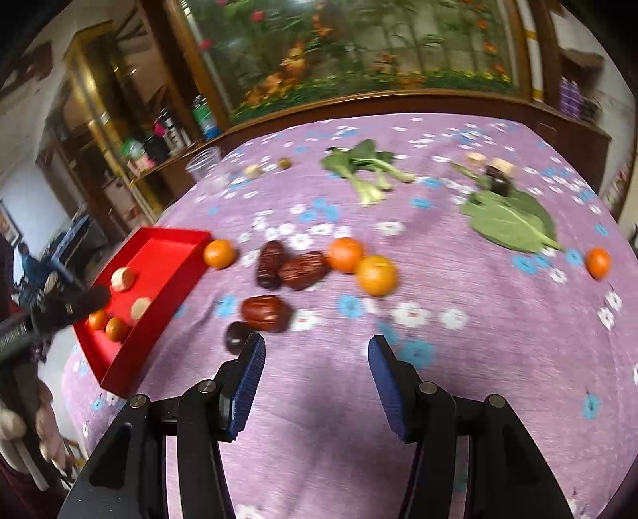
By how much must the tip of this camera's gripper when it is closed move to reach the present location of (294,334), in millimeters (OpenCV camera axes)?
(-17, 11, 63)

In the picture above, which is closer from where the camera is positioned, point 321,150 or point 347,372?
point 347,372

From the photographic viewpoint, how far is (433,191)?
258 mm

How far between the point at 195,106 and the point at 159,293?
59.28 inches

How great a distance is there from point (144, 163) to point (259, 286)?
1.98 m

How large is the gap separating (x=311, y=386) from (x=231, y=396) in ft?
0.33

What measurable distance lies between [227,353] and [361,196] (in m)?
0.23

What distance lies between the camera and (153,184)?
174.1cm

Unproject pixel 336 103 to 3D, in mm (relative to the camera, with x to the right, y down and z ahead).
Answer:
(108, -881, 1026)

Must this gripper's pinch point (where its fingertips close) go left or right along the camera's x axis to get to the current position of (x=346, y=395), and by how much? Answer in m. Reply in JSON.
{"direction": "right", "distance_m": 0.020}

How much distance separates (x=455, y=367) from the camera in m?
0.14

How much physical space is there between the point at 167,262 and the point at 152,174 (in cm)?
203.3

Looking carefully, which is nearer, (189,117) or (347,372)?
(347,372)

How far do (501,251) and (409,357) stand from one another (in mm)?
140

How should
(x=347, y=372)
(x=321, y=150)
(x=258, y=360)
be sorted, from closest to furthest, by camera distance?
1. (x=258, y=360)
2. (x=347, y=372)
3. (x=321, y=150)

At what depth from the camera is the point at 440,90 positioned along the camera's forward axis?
2.703 feet

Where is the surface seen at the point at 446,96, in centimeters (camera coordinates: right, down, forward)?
(63.7, -87.0, 82.6)

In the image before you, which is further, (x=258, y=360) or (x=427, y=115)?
(x=427, y=115)

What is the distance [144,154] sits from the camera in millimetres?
1371

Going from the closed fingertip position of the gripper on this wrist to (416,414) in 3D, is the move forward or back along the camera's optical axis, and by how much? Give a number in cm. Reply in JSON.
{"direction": "back", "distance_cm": 6.4}

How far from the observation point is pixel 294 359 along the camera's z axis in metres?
0.18

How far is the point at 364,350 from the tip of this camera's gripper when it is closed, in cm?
5.3

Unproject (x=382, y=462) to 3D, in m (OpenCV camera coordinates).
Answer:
(0.040, 0.112, 0.111)

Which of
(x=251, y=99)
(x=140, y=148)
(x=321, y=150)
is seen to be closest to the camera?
(x=321, y=150)

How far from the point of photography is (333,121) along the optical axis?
57.1cm

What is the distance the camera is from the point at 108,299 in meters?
0.14

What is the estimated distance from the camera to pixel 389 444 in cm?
11.8
